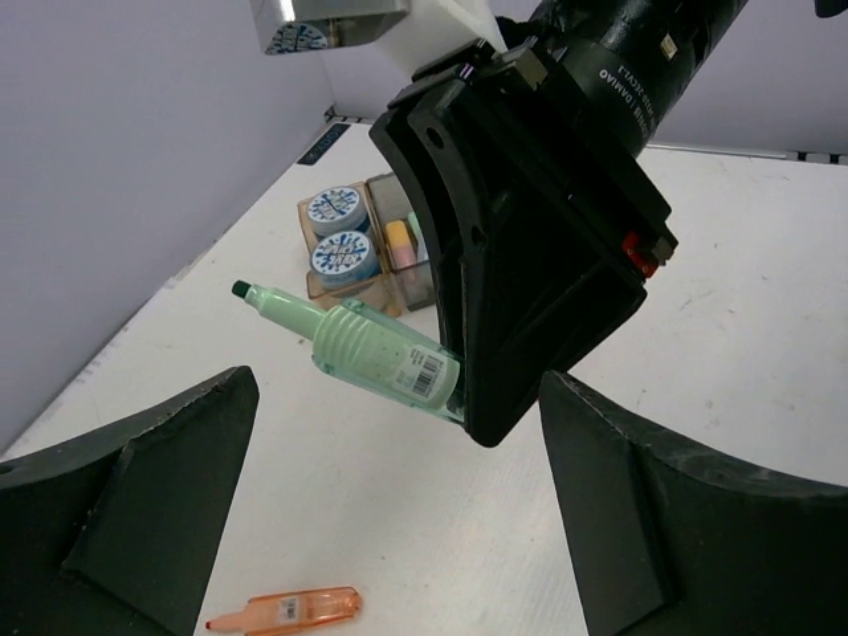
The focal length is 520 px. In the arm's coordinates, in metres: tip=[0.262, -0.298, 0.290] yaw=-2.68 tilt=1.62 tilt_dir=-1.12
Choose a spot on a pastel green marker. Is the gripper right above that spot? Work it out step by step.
Pastel green marker: pixel (363, 347)
Where the gripper would land: (492, 614)
Gap right in the picture ≈ -0.013 m
Gap up in the picture ≈ 0.020 m
Picture right, in the arm's axes = (cos(yaw), sin(yaw)) = (cos(-2.68), sin(-2.68)) = (-0.895, -0.445)
Picture up, in the arm's axes = (-sin(yaw), cos(yaw)) = (0.445, -0.895)
Move = gap right × picture right + gap up × picture up = -0.013 × (-0.895, -0.445) + 0.020 × (0.445, -0.895) = (0.021, -0.012) m
Target = tip + move = (0.262, -0.298) + (0.021, -0.012) = (0.283, -0.310) m
Distance to move = √(0.021² + (-0.012)²) = 0.024 m
Lined up (within 0.02 m)? 0.024 ≥ 0.02, so no
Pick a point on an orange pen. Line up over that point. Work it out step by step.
Orange pen: pixel (274, 615)
Where the gripper would land: (492, 614)
Gap right in the picture ≈ -0.153 m
Gap up in the picture ≈ 0.002 m
Picture right, in the arm's axes = (cos(yaw), sin(yaw)) = (cos(-2.68), sin(-2.68)) = (-0.895, -0.445)
Picture up, in the arm's axes = (-sin(yaw), cos(yaw)) = (0.445, -0.895)
Move = gap right × picture right + gap up × picture up = -0.153 × (-0.895, -0.445) + 0.002 × (0.445, -0.895) = (0.138, 0.066) m
Target = tip + move = (0.262, -0.298) + (0.138, 0.066) = (0.400, -0.232) m
Distance to move = √(0.138² + 0.066²) = 0.153 m
Lined up already (within 0.02 m)? 0.153 ≥ 0.02, so no
